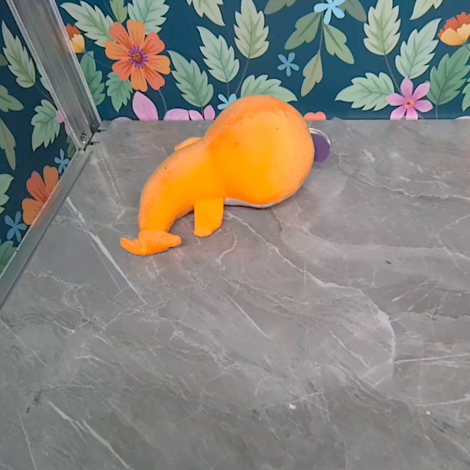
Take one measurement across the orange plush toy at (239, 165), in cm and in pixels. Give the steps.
True size: about 21.8 cm
Opposite edges: (130, 251), (302, 117)
Size in pixels = sqrt((302 - 130)^2 + (251 - 117)^2) = 218 px
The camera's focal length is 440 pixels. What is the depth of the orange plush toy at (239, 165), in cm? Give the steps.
Depth = focal length * true size / size in pixels = 440 * 21.8 / 218 = 44.0 cm
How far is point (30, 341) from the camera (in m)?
0.41
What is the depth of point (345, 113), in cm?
60.9
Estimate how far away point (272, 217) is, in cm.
48.6
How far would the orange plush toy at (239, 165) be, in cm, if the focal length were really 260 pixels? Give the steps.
Depth = focal length * true size / size in pixels = 260 * 21.8 / 218 = 26.0 cm
